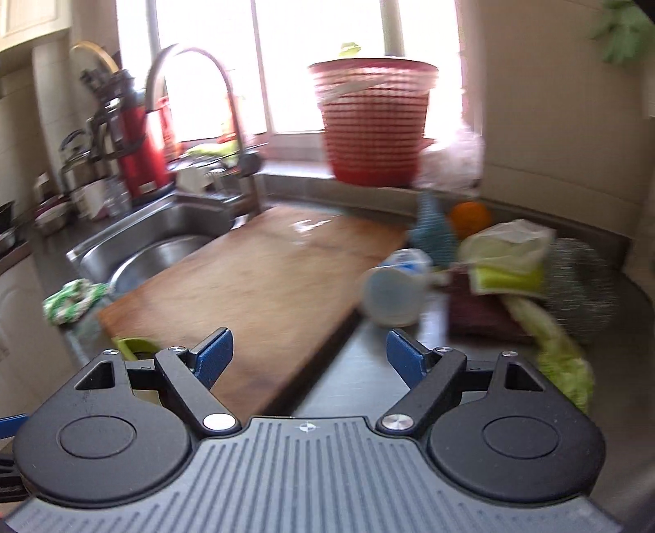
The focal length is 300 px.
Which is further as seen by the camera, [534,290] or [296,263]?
[296,263]

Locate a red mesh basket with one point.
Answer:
(373, 123)

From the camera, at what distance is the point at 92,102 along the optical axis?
2.718 feet

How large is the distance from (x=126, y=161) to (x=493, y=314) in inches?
33.85

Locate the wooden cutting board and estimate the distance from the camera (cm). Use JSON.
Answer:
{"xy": [262, 279], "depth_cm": 34.8}

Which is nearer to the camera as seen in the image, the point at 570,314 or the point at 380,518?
the point at 380,518

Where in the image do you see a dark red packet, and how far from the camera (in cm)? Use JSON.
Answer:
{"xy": [483, 316], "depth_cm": 25.4}

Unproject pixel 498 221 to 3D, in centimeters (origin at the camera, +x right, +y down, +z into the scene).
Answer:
(25.7, -6.2, 38.4)

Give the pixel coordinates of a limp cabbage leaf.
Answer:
(561,353)

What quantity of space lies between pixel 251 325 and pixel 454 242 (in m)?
0.252

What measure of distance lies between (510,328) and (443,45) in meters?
0.491

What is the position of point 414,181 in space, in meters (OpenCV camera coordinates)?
(0.148, -0.130, 0.454)

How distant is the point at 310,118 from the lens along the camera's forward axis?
65.3cm

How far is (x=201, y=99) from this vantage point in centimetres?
80.8

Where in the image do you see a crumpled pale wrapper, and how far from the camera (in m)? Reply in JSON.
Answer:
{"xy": [508, 254], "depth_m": 0.249}

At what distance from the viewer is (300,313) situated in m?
0.289

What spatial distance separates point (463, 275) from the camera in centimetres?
30.3

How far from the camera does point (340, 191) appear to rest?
518mm

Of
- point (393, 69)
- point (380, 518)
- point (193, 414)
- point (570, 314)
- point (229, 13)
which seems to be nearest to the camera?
point (380, 518)

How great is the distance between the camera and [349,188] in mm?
504

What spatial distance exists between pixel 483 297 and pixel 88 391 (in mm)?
315

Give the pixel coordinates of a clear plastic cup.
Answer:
(393, 291)

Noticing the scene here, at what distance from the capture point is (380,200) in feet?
1.567
